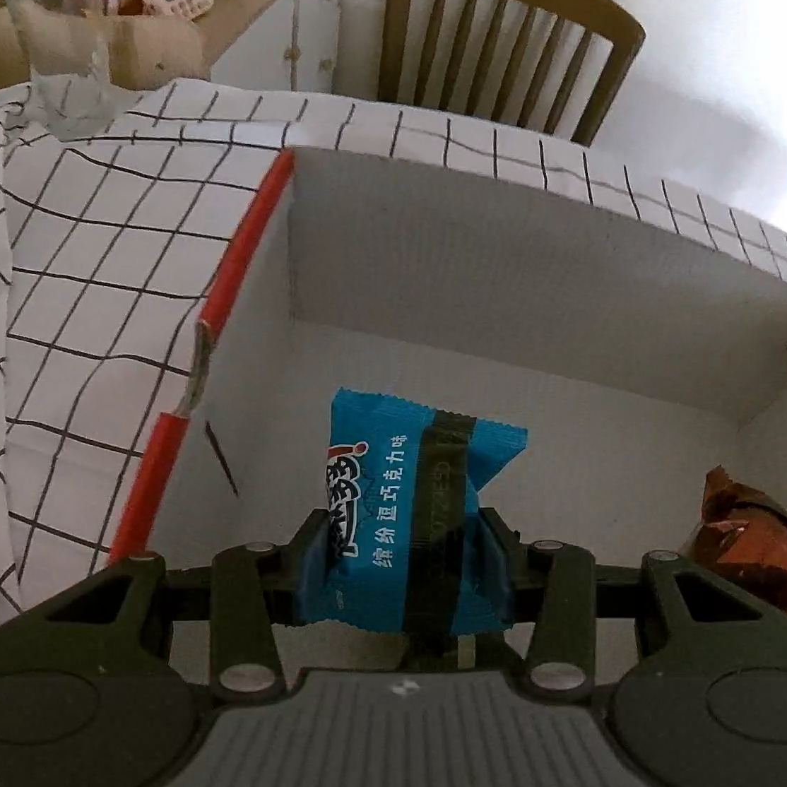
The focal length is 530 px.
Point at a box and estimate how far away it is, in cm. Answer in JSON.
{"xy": [650, 359], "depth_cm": 24.0}
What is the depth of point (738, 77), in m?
0.735
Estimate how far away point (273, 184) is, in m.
0.166
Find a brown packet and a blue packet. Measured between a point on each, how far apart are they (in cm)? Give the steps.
Brown packet: pixel (748, 541), depth ≈ 11.8 cm
Blue packet: pixel (407, 560), depth ≈ 12.3 cm
Difference in the image plane ≈ 9.3 cm
Depth difference = 12.3 - 11.8 = 0.5 cm
Distance = sqrt(difference in the image plane^2 + depth difference^2) = sqrt(9.3^2 + 0.5^2) = 9.3 cm
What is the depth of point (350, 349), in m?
0.252
